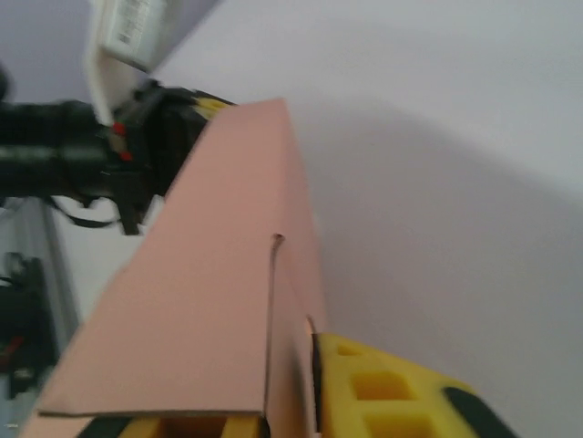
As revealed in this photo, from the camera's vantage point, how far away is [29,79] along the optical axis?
0.576 m

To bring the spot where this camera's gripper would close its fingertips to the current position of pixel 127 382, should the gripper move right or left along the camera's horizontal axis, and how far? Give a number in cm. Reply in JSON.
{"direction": "left", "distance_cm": 3.2}

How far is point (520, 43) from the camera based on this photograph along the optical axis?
28.4cm

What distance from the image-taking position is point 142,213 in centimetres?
21.7

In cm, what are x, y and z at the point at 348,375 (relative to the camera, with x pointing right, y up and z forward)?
(1.1, -3.1, 7.0)

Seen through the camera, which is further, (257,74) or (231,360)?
(257,74)

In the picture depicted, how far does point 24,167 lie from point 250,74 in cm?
31.6

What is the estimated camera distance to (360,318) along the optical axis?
9.83 inches

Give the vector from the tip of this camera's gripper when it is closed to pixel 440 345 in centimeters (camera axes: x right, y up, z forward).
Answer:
(8.9, -4.2, 12.4)

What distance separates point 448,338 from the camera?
21.7cm

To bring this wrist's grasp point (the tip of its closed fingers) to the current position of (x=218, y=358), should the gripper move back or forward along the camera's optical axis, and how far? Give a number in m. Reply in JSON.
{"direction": "back", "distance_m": 0.024}

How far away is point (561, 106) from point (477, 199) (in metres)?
0.088

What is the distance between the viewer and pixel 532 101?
25.8 centimetres

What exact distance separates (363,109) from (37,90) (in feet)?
1.863

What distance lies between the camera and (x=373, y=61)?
36.0 cm

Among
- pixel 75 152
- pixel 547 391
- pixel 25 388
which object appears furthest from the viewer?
pixel 25 388

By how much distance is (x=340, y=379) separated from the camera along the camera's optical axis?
6.8cm

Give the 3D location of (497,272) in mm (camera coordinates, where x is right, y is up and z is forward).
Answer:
(127, -33, 220)

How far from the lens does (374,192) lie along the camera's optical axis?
0.954 ft

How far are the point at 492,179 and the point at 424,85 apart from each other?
0.115 metres

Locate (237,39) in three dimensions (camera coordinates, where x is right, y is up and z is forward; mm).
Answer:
(-84, 268, 530)

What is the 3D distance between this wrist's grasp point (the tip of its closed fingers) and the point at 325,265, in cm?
19.0

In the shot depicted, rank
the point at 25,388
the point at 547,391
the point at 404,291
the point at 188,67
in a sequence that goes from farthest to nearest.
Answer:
1. the point at 188,67
2. the point at 25,388
3. the point at 404,291
4. the point at 547,391

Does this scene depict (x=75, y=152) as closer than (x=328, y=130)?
Yes

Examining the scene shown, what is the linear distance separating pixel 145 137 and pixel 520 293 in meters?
0.233

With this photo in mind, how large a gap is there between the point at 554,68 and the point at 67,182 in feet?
1.144

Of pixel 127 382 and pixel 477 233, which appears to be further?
pixel 477 233
